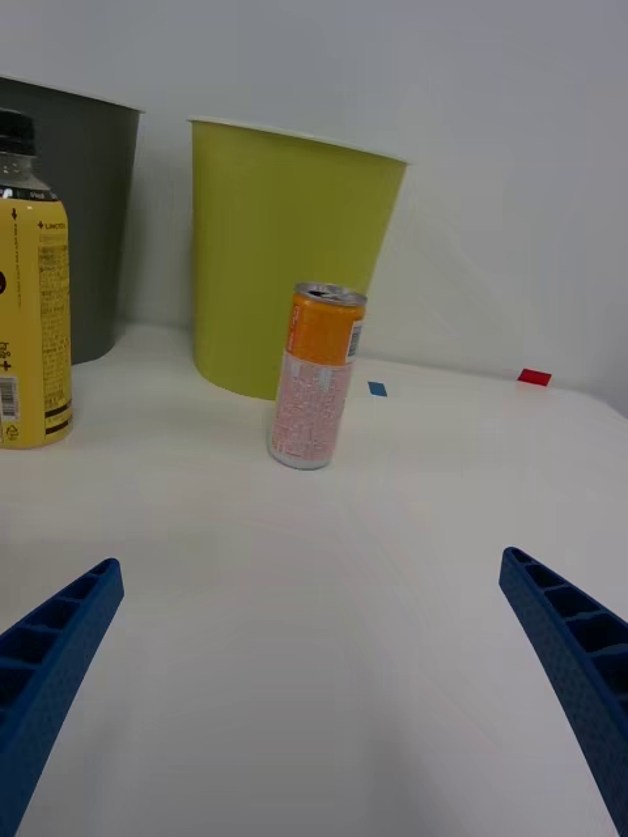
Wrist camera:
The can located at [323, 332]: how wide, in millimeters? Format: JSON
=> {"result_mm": 49}
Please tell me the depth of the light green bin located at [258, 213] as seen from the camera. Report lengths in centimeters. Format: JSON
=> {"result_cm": 41.1}
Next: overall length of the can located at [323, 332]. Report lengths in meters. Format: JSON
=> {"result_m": 0.138}
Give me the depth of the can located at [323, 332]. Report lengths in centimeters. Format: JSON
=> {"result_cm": 34.4}
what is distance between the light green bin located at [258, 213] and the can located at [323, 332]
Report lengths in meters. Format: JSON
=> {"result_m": 0.137}
